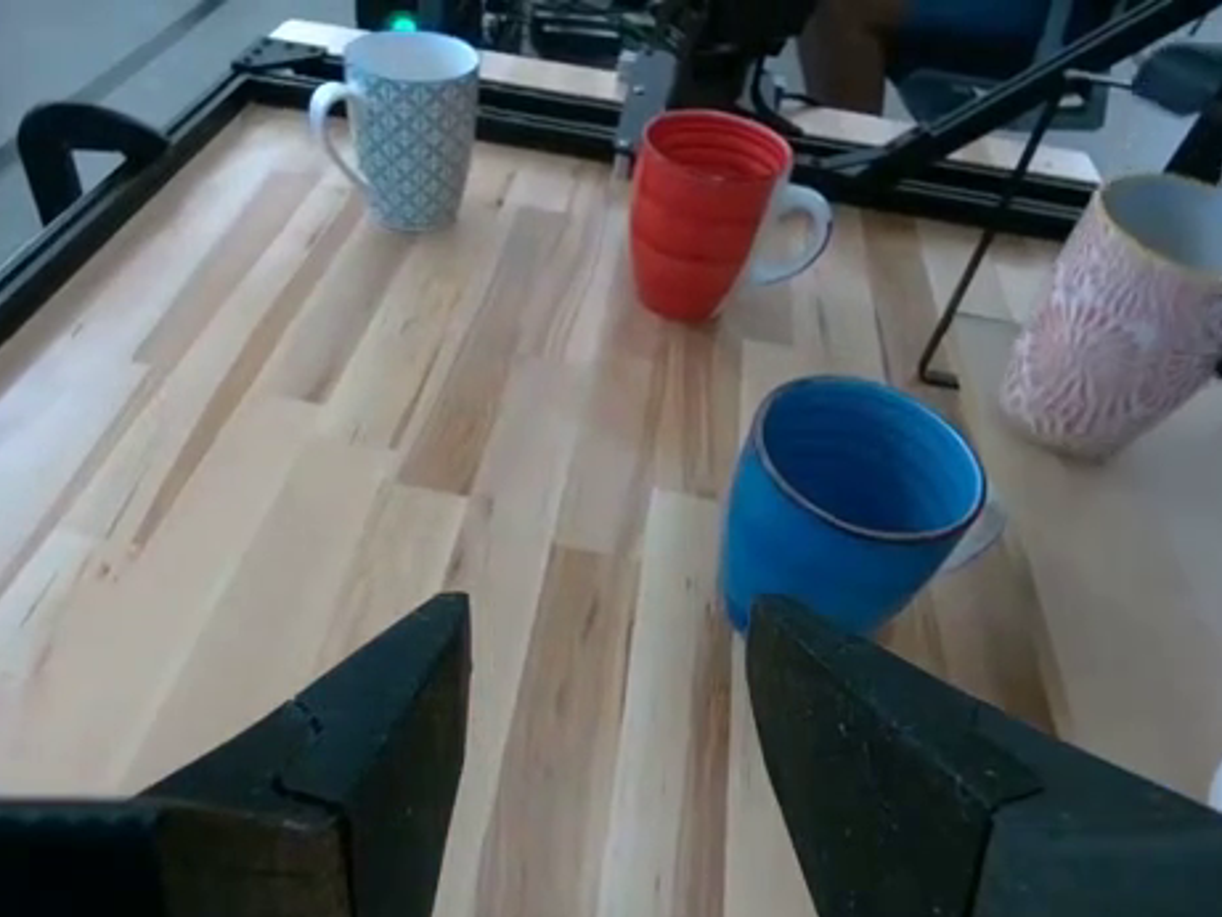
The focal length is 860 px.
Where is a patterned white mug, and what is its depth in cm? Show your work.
Position in the image: (1141, 316)
Endpoints: (1063, 250), (1206, 380)
Size in the image = √((1206 − 1063)² + (380 − 250)²) = 193 px
Actual size ≈ 8.0 cm
Distance = focal length × actual size ÷ size in the image = 860 × 8.0 ÷ 193 = 35.6 cm
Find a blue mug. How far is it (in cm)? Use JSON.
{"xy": [860, 481], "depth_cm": 36.8}
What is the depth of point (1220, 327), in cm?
34.0
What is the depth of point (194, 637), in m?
0.357
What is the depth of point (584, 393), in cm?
48.8
